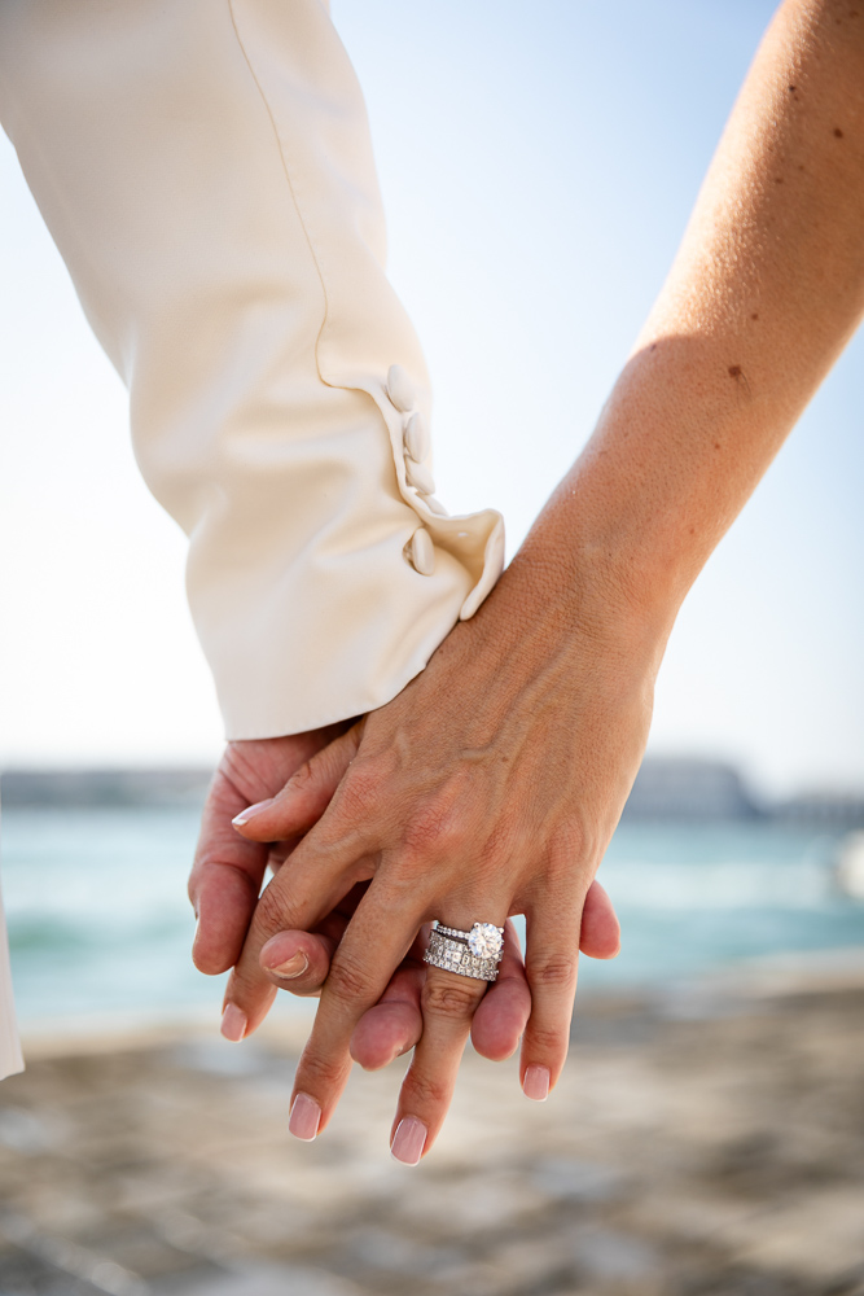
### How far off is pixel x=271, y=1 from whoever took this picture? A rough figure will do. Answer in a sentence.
The distance between the camera and pixel x=271, y=1 comes out to 45 centimeters.

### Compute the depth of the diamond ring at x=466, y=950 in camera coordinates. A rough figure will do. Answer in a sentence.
The diamond ring at x=466, y=950 lies at roughly 43 centimeters from the camera.

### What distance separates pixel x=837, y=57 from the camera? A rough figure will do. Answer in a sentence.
The z-distance from the camera to pixel x=837, y=57 is 45 centimeters.

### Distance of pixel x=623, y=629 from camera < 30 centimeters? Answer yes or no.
no

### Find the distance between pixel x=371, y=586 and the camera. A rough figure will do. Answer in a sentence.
The picture puts pixel x=371, y=586 at a depth of 45 centimeters.

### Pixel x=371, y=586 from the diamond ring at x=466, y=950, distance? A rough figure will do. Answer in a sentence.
The actual distance between pixel x=371, y=586 and the diamond ring at x=466, y=950 is close to 11 centimeters.

